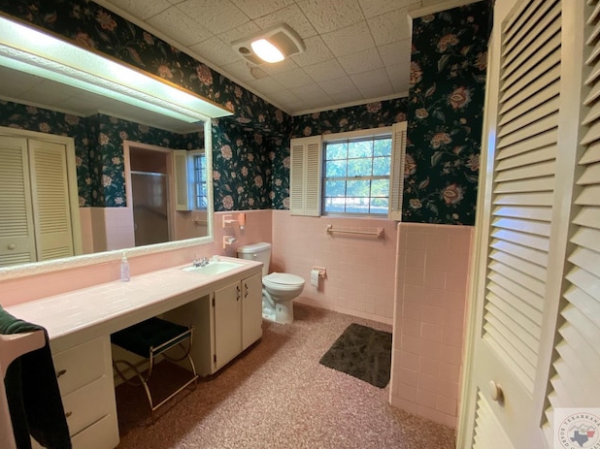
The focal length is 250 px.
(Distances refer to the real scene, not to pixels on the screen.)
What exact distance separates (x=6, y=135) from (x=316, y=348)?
2527 millimetres

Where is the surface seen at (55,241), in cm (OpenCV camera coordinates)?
(-145, 11, 147)

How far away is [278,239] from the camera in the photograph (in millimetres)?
3317

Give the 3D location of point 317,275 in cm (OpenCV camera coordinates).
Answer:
(22, 63, 302)

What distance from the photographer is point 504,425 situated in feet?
2.56

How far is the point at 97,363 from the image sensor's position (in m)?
1.20

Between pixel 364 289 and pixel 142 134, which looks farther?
pixel 364 289

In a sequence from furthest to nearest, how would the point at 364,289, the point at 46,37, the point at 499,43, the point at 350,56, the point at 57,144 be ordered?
the point at 364,289 → the point at 350,56 → the point at 57,144 → the point at 46,37 → the point at 499,43

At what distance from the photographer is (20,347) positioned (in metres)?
0.64

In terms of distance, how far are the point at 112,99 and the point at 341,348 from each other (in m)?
2.65

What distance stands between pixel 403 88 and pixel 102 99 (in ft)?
8.14

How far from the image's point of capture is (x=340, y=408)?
5.26ft

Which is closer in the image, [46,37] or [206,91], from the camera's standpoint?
[46,37]

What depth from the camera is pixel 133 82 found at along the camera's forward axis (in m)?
1.70

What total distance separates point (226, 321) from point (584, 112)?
207cm

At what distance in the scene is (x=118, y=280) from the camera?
1.71 m

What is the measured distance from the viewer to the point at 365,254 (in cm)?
278

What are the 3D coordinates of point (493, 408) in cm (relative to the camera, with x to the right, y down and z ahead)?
(68, 65, 87)

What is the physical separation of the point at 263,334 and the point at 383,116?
2586 millimetres

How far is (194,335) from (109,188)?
3.99ft

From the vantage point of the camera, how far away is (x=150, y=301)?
1403 mm

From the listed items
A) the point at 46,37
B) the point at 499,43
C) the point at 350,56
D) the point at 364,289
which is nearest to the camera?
the point at 499,43

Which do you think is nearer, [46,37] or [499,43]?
[499,43]
